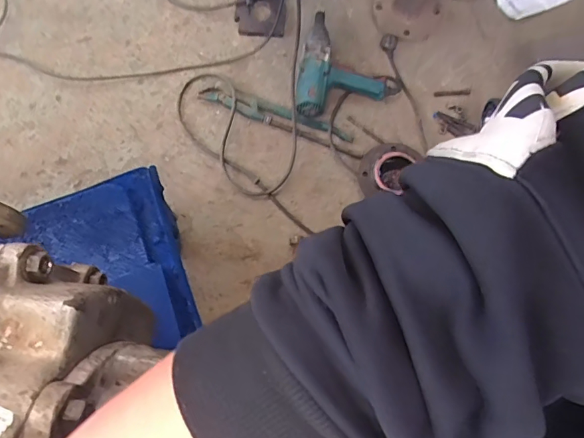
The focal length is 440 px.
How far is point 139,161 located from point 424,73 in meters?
0.726

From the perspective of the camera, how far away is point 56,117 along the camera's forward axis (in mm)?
1058

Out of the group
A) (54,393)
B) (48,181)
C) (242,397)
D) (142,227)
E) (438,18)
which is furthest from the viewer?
(438,18)

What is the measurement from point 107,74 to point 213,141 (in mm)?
320

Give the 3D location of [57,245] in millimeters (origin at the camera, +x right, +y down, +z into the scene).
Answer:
(-393, 44, 737)

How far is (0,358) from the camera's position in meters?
0.358

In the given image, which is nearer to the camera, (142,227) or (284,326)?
(284,326)

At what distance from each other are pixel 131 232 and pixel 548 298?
27.25 inches

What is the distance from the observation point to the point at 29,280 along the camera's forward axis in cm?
42.2

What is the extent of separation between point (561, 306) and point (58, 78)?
1217 mm

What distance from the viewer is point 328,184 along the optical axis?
1013 mm

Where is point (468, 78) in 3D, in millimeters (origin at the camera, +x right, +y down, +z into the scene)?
(448, -355, 1113)

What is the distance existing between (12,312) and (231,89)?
798mm

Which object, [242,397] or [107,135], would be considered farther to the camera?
[107,135]

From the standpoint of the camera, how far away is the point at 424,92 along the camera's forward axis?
108.4 centimetres

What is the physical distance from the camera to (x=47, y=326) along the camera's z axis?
0.372 meters

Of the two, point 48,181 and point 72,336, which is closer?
point 72,336

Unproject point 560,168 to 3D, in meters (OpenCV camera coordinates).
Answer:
(0.089, -0.017, 0.145)

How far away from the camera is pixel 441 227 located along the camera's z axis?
163 millimetres

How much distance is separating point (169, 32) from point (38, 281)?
0.871m

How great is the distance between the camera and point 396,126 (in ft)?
3.406

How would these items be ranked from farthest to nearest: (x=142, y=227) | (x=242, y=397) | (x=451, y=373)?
1. (x=142, y=227)
2. (x=242, y=397)
3. (x=451, y=373)

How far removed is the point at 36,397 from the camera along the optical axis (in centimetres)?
32.7
